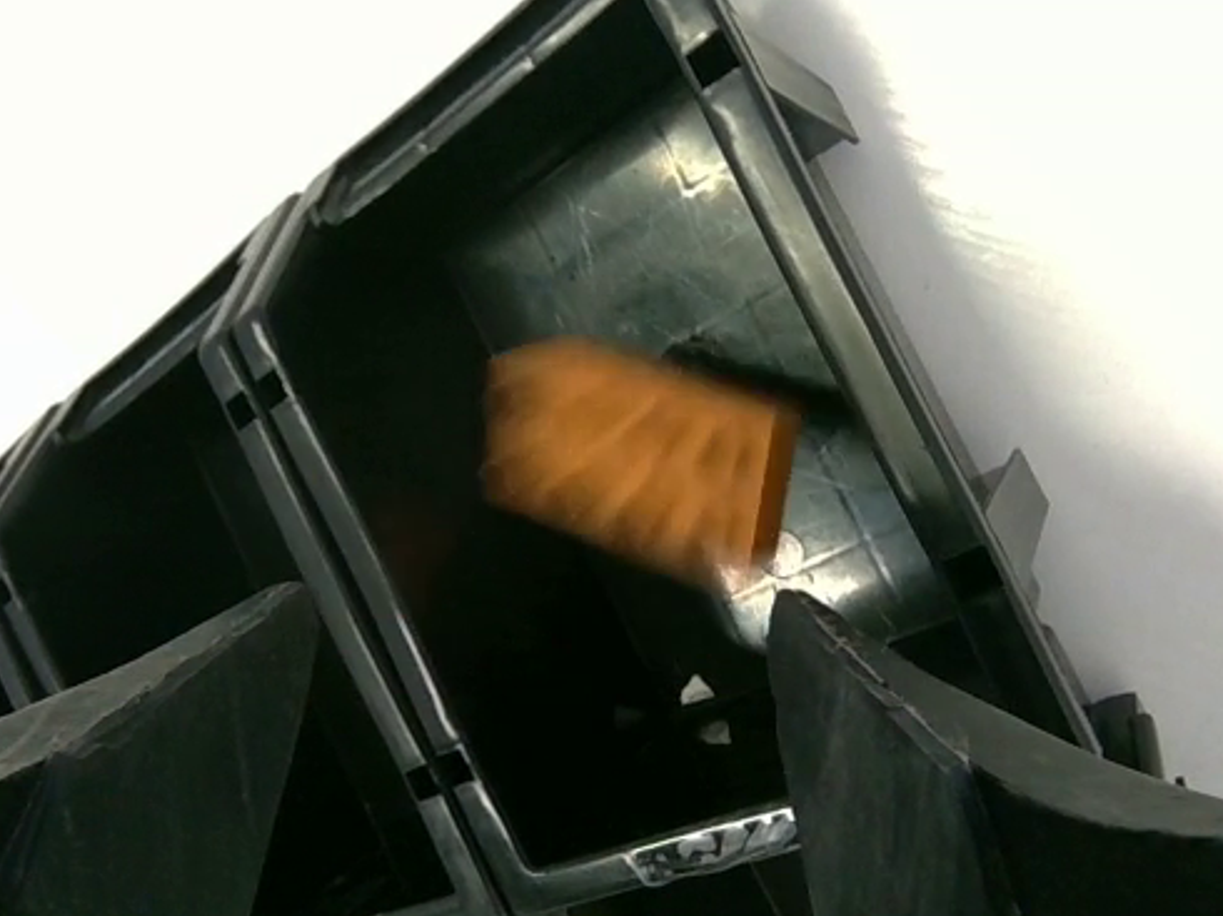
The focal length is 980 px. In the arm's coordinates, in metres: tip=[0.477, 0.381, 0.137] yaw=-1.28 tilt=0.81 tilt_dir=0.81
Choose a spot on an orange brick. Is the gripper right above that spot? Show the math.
Orange brick: pixel (640, 458)
Going straight down, the gripper lands at: (703, 517)
Offset right in the picture ≈ -0.016 m
Offset up in the picture ≈ 0.011 m
Picture right, in the arm's axes = (cos(yaw), sin(yaw)) = (cos(-1.28), sin(-1.28)) = (0.287, -0.958)
Picture up, in the arm's axes = (-sin(yaw), cos(yaw)) = (0.958, 0.287)
Move = offset right × picture right + offset up × picture up = -0.016 × (0.287, -0.958) + 0.011 × (0.958, 0.287) = (0.006, 0.018) m
Goal = tip + move = (0.477, 0.381) + (0.006, 0.018) = (0.483, 0.399) m
Distance to move = √(0.006² + 0.018²) = 0.019 m
Lined up (within 0.02 m)? 0.019 < 0.02, so yes
